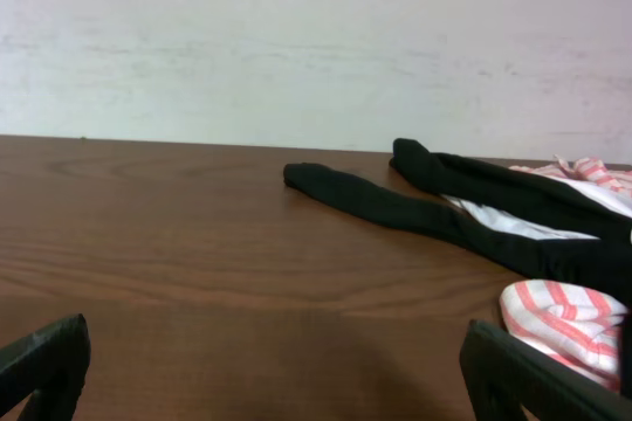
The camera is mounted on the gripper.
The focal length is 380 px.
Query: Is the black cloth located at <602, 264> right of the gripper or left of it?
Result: right
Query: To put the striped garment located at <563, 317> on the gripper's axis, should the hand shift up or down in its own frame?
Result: down
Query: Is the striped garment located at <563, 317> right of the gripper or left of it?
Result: right
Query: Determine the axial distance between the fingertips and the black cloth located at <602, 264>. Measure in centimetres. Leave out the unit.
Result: 19.6
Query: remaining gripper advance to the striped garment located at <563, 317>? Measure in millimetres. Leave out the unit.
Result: 145
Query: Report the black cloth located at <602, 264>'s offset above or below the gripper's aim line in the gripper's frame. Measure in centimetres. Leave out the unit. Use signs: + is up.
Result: -10.2
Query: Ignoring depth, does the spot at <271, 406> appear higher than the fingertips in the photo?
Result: no
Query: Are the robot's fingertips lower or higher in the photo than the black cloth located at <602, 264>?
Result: lower
